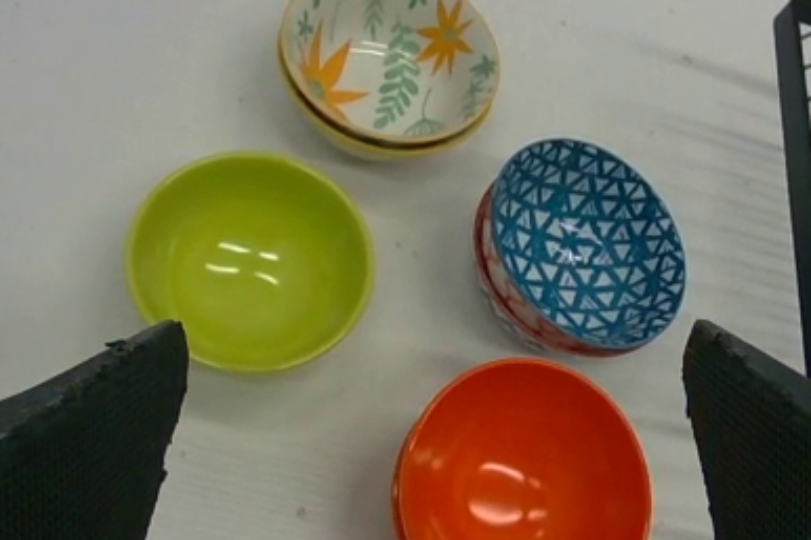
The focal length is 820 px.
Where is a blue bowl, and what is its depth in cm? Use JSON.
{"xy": [587, 234], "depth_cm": 47.2}
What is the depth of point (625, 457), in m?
0.37
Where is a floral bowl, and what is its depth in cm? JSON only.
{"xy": [389, 57], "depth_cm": 49.3}
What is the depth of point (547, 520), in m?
0.38
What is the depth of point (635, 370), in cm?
47.3
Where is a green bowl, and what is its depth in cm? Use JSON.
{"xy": [251, 251], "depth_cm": 40.9}
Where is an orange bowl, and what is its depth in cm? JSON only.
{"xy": [522, 496], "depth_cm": 38.2}
